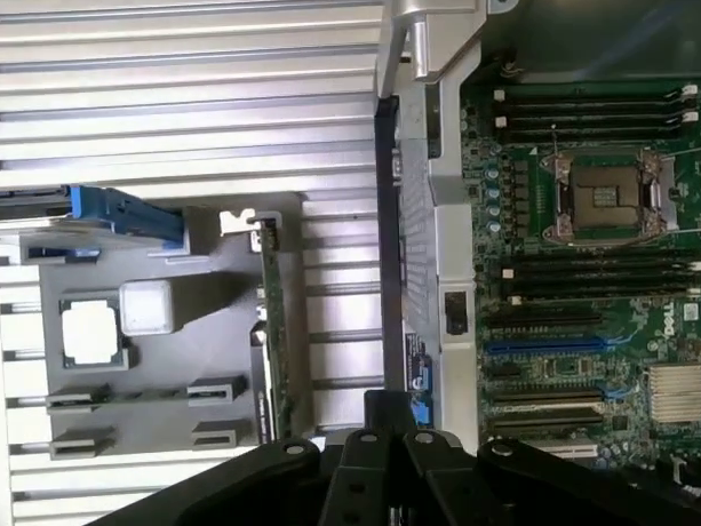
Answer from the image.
<question>Estimate how far from the lens the point at 116,292 is.</question>
<answer>0.361 meters</answer>
<question>In the actual world, the point at 516,331 is how far from the point at 116,292?</question>
<answer>0.322 meters</answer>
<question>quick check: the point at 26,205 or the point at 307,190 closer to cam?</question>
<answer>The point at 26,205</answer>
